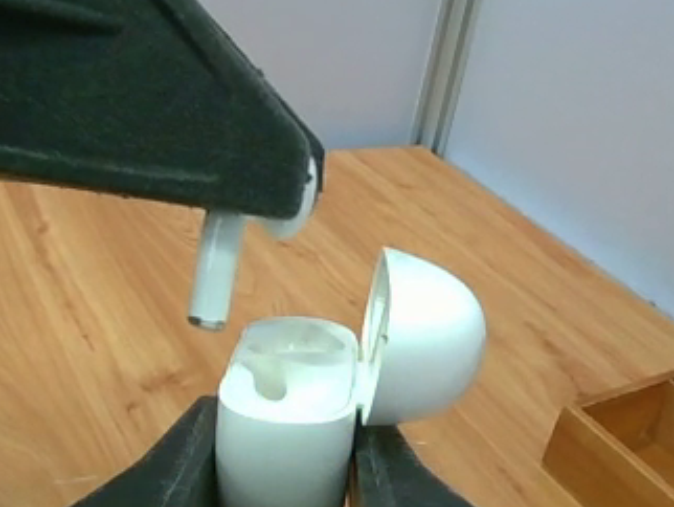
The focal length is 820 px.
the white earbud at pixel (212,271) or the spot at pixel (497,109) nearer to camera
(A) the white earbud at pixel (212,271)
(B) the spot at pixel (497,109)
Answer: A
the spot at pixel (241,346) or the spot at pixel (392,223) nearer to camera
(A) the spot at pixel (241,346)
(B) the spot at pixel (392,223)
Answer: A
the spot at pixel (201,485) or the spot at pixel (342,363) nearer to camera
(A) the spot at pixel (342,363)
(B) the spot at pixel (201,485)
Answer: B
Where along the depth axis is the white case at pixel (285,411), counting from the camera?
(A) 2.4 inches
(B) 4.5 inches
(C) 1.3 inches
Answer: B
Looking at this photo, what's the depth of the spot at pixel (21,151)?
(A) 4.5 inches
(B) 9.8 inches
Answer: A
Check whether the distance from the camera to the spot at pixel (220,109) is below 7.6 inches.
(A) Yes
(B) No
Answer: A
